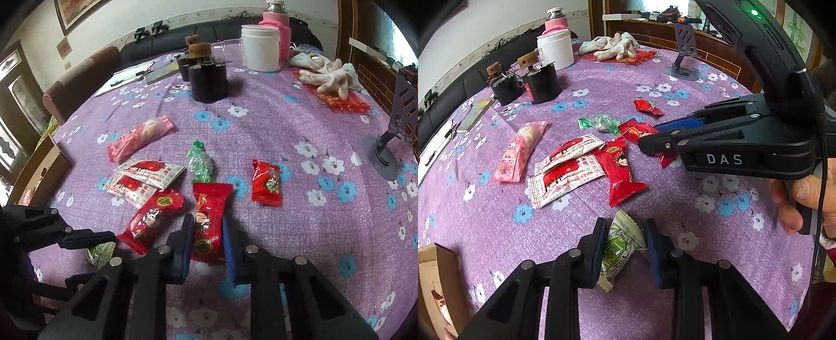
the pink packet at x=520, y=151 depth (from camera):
14.8cm
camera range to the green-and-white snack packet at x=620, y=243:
10.2cm
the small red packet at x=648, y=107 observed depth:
18.7cm
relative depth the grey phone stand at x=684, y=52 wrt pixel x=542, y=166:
8.6cm
